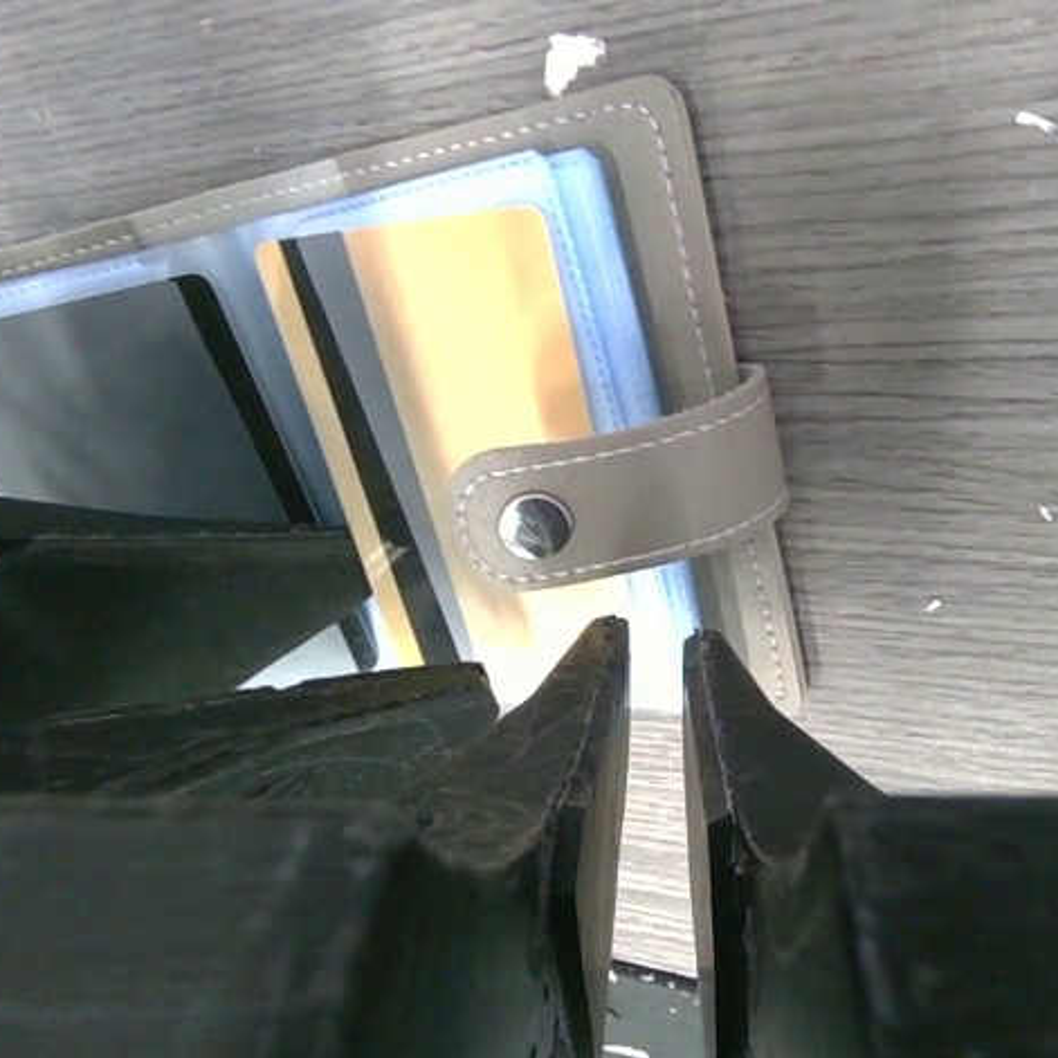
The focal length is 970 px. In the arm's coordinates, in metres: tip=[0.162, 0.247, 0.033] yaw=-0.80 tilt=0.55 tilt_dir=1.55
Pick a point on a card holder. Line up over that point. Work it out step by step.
Card holder: pixel (657, 481)
Spot straight below the gripper: (693, 600)
Gap right in the image ≈ 0.002 m
Gap up in the image ≈ 0.031 m
Image right, in the arm's axes = (cos(yaw), sin(yaw)) = (cos(-0.80), sin(-0.80)) = (0.697, -0.717)
Image up, in the arm's axes = (-sin(yaw), cos(yaw)) = (0.717, 0.697)
Move = gap right × image right + gap up × image up = 0.002 × (0.697, -0.717) + 0.031 × (0.717, 0.697) = (0.024, 0.020) m
Target = tip + move = (0.162, 0.247) + (0.024, 0.020) = (0.186, 0.267) m
Distance to move = √(0.024² + 0.020²) = 0.031 m
Lined up before moving (within 0.02 m)? 0.031 ≥ 0.02, so no
